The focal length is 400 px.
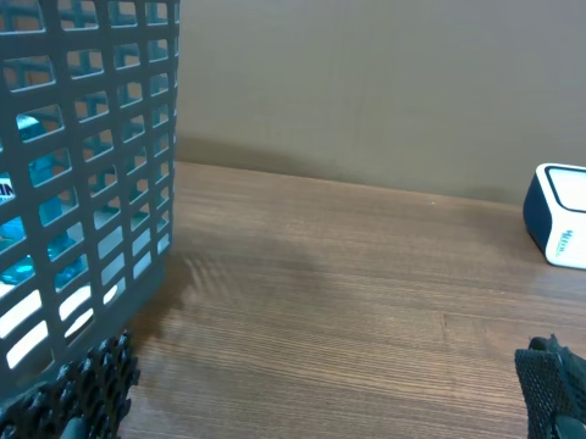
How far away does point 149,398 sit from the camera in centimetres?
28.5

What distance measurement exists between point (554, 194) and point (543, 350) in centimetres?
45.4

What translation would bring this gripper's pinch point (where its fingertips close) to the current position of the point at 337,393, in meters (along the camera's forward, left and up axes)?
(0.195, -0.026, -0.095)

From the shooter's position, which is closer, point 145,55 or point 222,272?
point 145,55

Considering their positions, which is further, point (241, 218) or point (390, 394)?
point (241, 218)

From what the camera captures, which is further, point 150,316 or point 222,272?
point 222,272

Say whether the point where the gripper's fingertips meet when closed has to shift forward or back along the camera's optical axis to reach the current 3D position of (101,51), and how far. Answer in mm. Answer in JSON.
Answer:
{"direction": "forward", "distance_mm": 124}

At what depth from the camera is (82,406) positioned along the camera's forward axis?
0.083 metres

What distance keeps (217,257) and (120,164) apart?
7.33 inches

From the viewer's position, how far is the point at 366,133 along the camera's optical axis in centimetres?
59.3

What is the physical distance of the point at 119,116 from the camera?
251 millimetres

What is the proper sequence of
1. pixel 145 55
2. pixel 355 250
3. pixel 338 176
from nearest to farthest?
pixel 145 55 < pixel 355 250 < pixel 338 176

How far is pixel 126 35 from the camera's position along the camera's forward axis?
237mm

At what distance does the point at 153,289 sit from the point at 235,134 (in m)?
0.332

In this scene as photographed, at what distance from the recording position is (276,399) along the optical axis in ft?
0.934

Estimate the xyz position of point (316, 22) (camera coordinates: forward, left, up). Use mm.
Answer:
(534, -33, 267)

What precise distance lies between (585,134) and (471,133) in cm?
15.7

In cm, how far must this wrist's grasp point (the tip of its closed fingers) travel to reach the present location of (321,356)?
23.9

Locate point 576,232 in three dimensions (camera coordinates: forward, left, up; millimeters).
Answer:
(422, -323, -15)

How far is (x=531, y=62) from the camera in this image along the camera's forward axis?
0.500 meters

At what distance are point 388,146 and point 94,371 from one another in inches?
22.08

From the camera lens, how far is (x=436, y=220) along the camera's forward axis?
20.89 inches

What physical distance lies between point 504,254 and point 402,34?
0.317 meters

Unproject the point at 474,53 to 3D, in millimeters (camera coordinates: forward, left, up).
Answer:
(509, -243, 224)

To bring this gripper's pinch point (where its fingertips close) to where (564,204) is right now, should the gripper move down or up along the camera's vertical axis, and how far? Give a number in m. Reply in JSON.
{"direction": "up", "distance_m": 0.052}

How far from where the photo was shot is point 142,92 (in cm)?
27.3

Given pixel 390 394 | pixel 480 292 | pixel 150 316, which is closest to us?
pixel 390 394
